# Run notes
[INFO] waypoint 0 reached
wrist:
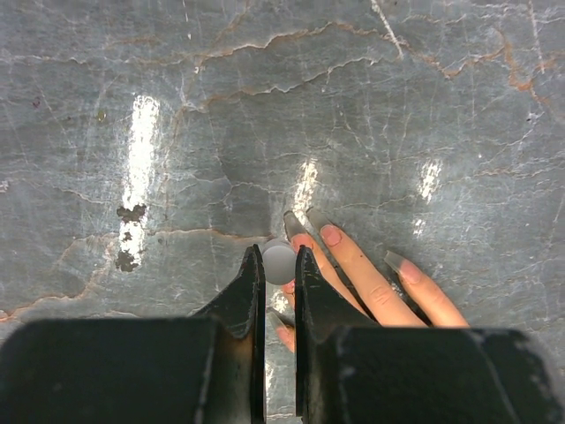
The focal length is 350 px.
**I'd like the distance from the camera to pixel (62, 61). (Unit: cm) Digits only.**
14.6

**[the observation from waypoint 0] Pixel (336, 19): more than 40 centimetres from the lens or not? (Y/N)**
N

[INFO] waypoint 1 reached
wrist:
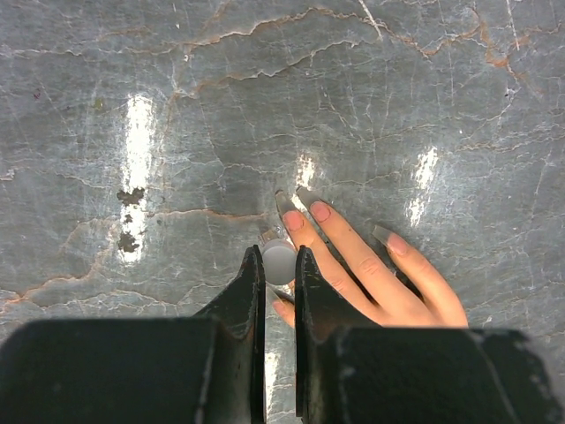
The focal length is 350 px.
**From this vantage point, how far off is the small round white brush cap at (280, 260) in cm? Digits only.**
13.7

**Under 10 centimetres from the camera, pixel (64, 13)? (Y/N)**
N

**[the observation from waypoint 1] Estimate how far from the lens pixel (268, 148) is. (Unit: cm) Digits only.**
18.8

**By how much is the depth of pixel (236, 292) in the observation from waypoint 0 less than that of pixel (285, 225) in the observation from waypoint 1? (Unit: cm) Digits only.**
9.6

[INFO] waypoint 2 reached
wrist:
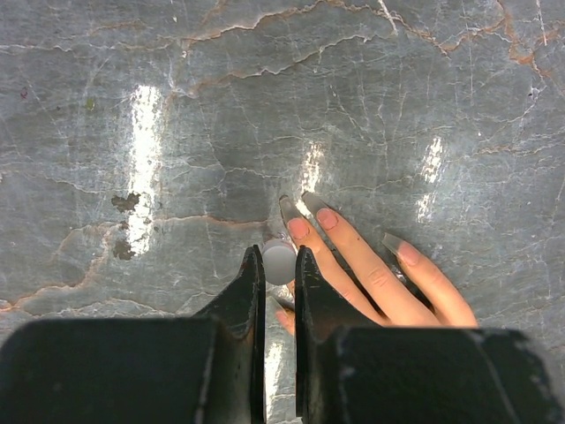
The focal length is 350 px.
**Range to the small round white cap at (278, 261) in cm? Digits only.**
13.7

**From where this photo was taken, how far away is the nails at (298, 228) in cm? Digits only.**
18.2

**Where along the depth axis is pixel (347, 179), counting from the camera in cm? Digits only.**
18.9

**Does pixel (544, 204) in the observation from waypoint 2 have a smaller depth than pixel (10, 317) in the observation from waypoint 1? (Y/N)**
N

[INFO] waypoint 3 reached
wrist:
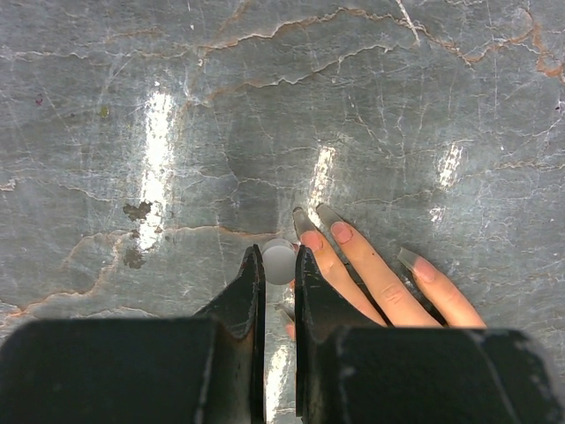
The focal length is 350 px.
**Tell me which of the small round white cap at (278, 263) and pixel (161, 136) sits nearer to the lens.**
small round white cap at (278, 263)

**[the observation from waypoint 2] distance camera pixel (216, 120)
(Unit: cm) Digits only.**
16.6

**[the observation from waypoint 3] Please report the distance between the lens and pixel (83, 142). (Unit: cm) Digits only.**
15.3

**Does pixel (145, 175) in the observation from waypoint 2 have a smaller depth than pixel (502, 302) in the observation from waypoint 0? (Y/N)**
Y

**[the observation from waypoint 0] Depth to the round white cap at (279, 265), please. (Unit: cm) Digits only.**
13.6

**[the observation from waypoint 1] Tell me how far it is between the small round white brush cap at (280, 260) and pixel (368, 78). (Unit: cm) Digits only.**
11.6

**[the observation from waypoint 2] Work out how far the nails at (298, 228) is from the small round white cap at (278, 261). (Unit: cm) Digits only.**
4.7

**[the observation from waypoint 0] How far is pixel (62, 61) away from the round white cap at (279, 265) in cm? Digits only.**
12.6

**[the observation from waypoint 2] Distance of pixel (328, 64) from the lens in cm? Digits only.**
16.8

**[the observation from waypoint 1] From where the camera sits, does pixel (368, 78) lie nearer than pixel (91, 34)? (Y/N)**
N

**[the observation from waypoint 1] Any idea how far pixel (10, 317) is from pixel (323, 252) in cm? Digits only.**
17.3

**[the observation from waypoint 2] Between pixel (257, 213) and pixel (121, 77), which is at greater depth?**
pixel (257, 213)

